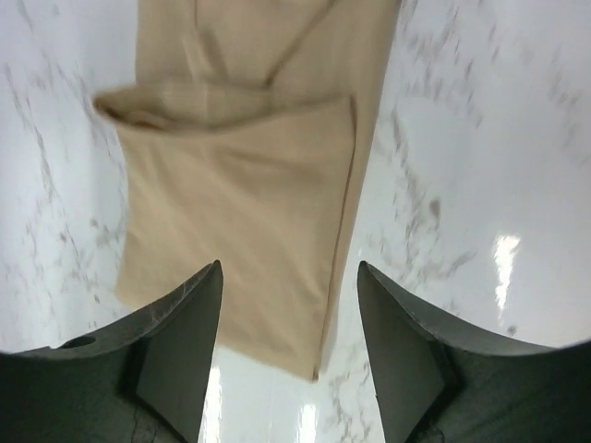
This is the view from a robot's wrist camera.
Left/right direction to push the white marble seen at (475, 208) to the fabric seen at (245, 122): left.
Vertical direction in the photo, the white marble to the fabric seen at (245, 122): up.
